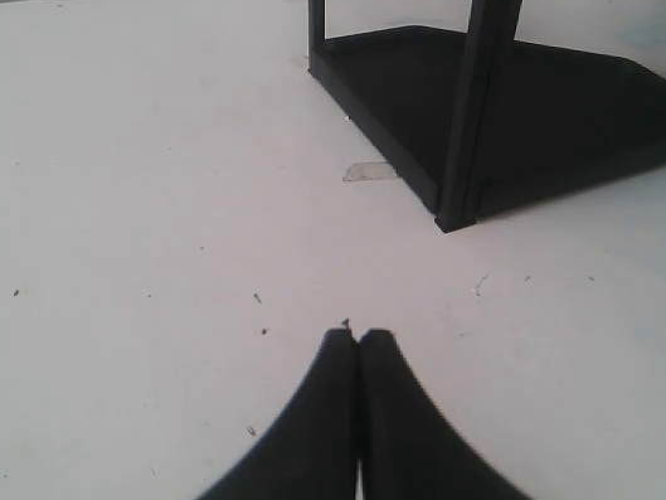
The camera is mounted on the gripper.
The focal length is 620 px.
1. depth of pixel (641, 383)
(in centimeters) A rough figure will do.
31
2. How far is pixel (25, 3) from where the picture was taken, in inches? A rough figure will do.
28
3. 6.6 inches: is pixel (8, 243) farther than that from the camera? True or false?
True.
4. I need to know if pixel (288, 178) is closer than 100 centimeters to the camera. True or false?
True.
